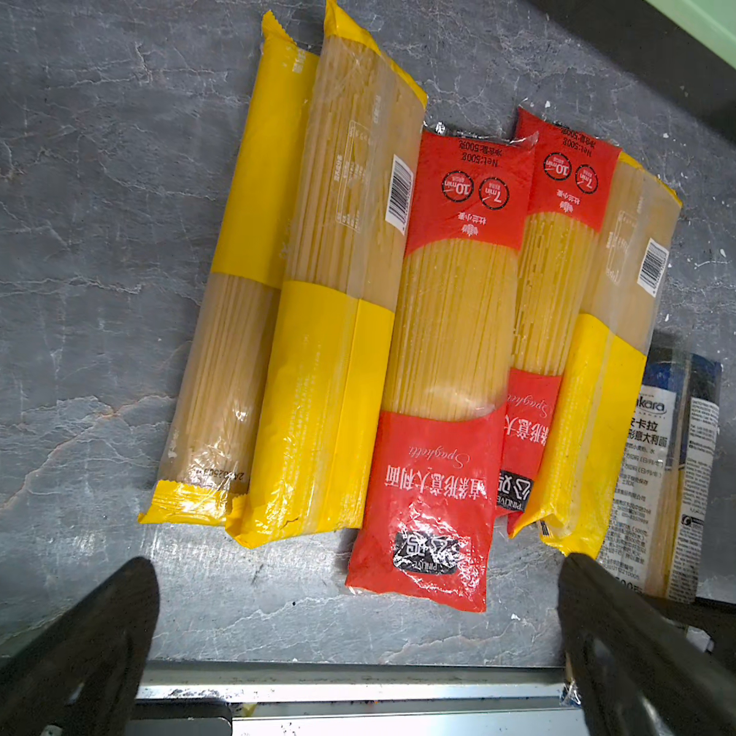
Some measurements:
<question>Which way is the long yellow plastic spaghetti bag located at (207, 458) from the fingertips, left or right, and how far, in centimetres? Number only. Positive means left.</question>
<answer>7.8</answer>
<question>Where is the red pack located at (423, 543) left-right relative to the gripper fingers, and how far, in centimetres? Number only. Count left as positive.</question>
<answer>-3.8</answer>
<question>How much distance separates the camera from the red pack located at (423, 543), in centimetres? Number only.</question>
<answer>24.3</answer>
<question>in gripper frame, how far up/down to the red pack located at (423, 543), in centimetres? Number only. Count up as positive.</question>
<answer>-11.5</answer>
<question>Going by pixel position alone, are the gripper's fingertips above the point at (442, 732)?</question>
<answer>yes</answer>
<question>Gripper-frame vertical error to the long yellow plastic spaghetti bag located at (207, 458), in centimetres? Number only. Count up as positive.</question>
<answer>-5.3</answer>
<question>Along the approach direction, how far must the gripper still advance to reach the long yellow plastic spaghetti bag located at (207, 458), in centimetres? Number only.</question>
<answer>10.5</answer>
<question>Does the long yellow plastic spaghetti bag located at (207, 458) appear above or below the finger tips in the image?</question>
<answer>above</answer>
